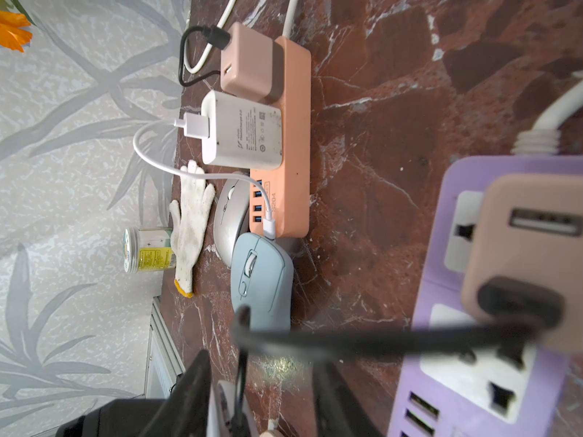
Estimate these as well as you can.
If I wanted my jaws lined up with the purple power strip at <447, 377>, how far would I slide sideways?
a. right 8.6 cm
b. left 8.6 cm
a
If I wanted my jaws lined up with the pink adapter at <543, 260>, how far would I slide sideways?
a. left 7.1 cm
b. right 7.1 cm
b
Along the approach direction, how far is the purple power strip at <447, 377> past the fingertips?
0.9 cm
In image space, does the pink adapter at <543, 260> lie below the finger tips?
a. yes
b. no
b
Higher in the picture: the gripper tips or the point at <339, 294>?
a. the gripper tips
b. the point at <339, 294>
b
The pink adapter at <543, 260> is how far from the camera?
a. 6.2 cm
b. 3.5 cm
a
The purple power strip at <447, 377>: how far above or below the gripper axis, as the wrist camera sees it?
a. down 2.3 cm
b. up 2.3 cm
a
